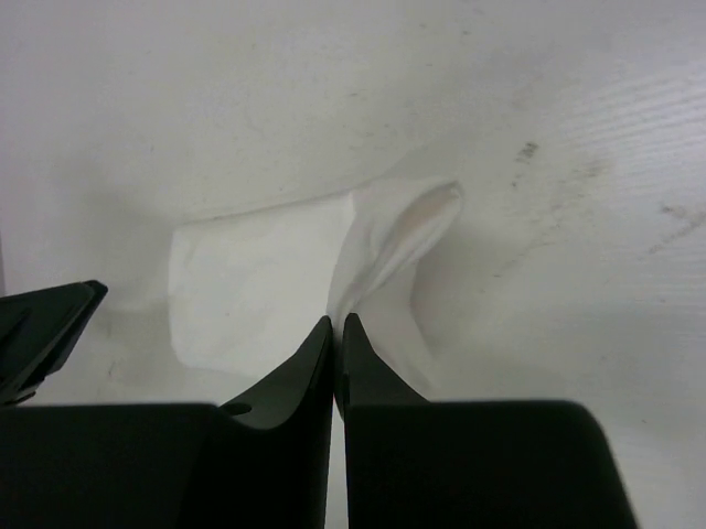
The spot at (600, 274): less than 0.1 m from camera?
no
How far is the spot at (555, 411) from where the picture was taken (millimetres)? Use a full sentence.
The camera is separated from the spot at (555, 411) by 34 mm.
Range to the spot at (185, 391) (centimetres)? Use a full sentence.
From where the picture was taken, the spot at (185, 391) is about 39.9 cm away.
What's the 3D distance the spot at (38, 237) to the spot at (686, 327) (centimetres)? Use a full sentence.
The vector from the spot at (38, 237) to the spot at (686, 327) has a length of 68.1 cm.
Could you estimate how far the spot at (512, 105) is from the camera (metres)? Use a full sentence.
Along the camera's viewing axis, the spot at (512, 105) is 0.220 m out.
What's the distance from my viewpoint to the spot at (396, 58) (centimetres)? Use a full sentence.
Seen from the camera, the spot at (396, 58) lies at a depth of 25.5 cm.
